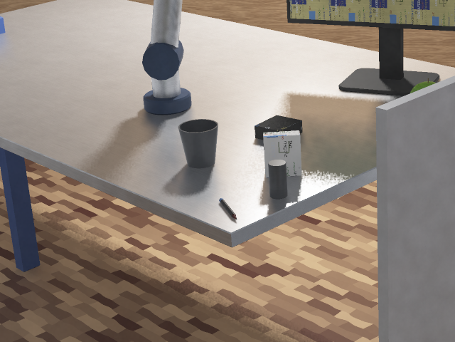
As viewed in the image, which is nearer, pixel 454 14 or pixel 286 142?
pixel 286 142

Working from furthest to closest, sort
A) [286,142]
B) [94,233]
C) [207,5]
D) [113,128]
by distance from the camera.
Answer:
[207,5], [94,233], [113,128], [286,142]

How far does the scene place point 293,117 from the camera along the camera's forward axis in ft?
7.864

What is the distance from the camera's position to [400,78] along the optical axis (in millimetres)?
2568

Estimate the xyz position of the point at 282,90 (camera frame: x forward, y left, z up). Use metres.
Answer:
(2.588, -0.137, 0.201)

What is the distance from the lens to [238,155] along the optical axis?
86.42 inches

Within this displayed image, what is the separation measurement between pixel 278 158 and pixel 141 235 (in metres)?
1.827

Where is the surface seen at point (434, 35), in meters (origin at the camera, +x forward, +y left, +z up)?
(4.581, -0.910, 0.593)

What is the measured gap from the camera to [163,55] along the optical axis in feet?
7.946

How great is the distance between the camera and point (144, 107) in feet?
8.205

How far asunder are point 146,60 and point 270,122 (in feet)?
1.154

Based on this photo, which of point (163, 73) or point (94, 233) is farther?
point (94, 233)

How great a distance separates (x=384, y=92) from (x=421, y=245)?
94.6 cm

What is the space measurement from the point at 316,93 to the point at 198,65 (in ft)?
1.409

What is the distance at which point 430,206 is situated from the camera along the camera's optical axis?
62.92 inches

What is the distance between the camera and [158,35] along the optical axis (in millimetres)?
2421

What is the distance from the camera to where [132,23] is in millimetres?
3331
